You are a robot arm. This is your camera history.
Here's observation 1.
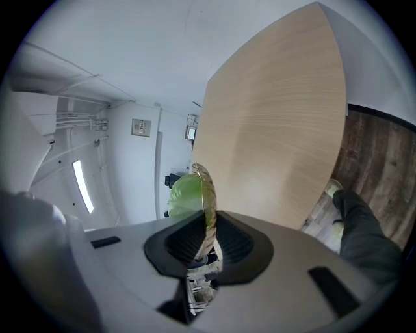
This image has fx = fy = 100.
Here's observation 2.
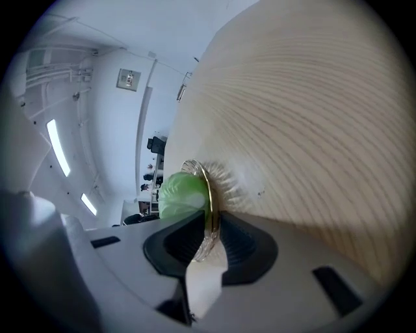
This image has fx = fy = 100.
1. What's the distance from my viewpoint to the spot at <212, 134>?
~0.16 metres
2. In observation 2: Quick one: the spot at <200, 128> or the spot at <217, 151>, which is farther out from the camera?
the spot at <200, 128>
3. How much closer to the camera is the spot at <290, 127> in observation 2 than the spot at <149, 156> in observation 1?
2.63 metres
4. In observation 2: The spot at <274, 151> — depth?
~0.07 metres
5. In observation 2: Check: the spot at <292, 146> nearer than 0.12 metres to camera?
yes
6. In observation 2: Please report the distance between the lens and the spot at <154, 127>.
~2.50 metres
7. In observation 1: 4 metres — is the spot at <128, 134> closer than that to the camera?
yes
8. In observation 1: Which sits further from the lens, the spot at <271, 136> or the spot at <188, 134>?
the spot at <188, 134>
